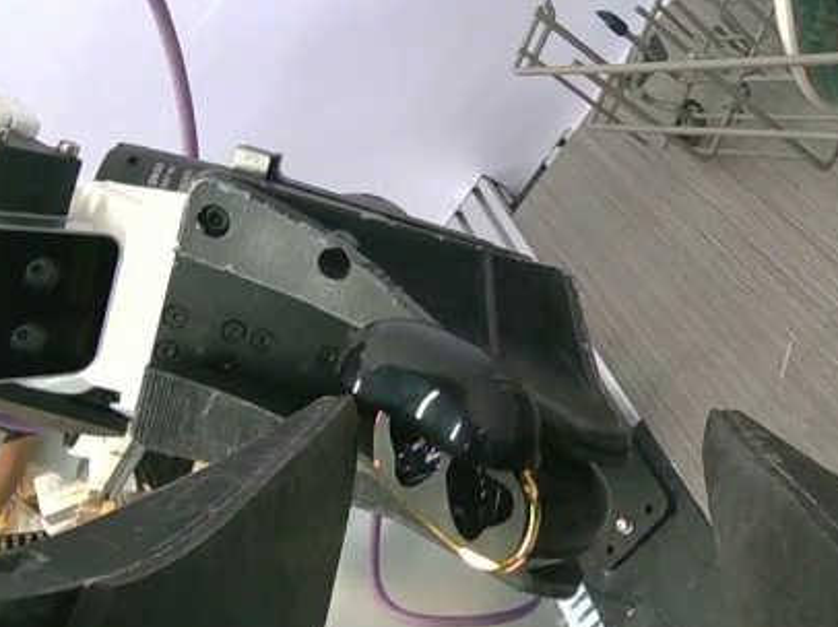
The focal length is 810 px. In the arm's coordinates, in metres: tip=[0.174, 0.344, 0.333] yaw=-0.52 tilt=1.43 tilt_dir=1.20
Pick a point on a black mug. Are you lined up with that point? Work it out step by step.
Black mug: pixel (477, 463)
Going straight down, the gripper lands at: (536, 427)
Gap right in the picture ≈ -0.009 m
Gap up in the picture ≈ -0.007 m
Picture right, in the arm's axes = (cos(yaw), sin(yaw)) = (cos(-0.52), sin(-0.52)) = (0.868, -0.497)
Picture up, in the arm's axes = (-sin(yaw), cos(yaw)) = (0.497, 0.868)
Move = gap right × picture right + gap up × picture up = -0.009 × (0.868, -0.497) + (-0.007) × (0.497, 0.868) = (-0.011, -0.002) m
New position = tip + move = (0.174, 0.344) + (-0.011, -0.002) = (0.163, 0.342) m
Distance to move = √((-0.011)² + (-0.002)²) = 0.011 m
Lined up (within 0.02 m)? 0.011 < 0.02, so yes
